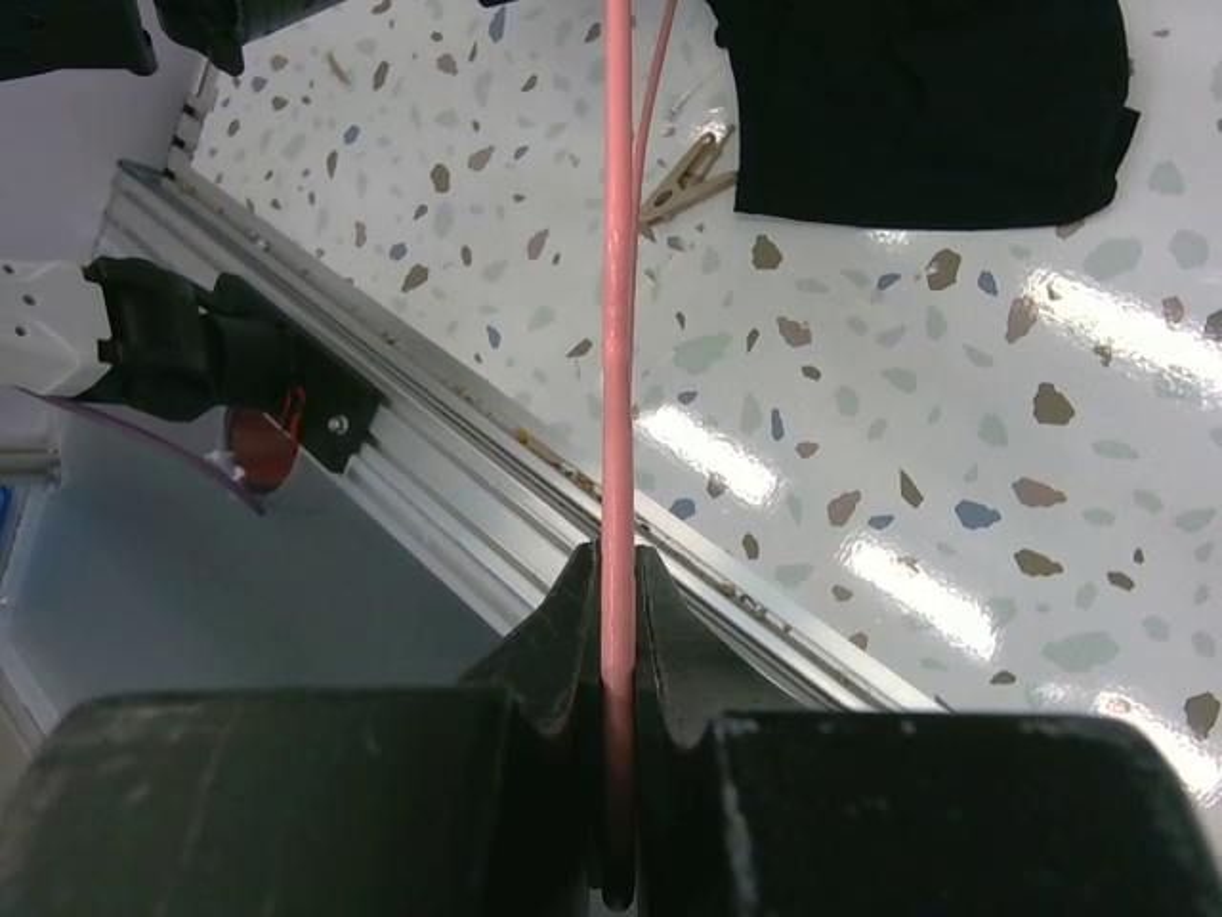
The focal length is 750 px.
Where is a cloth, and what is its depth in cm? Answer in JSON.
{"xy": [892, 113], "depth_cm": 34.0}
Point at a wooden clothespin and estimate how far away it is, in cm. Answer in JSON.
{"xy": [690, 186], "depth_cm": 40.2}
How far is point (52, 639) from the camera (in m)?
0.74
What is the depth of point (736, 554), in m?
0.40
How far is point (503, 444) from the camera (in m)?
0.47
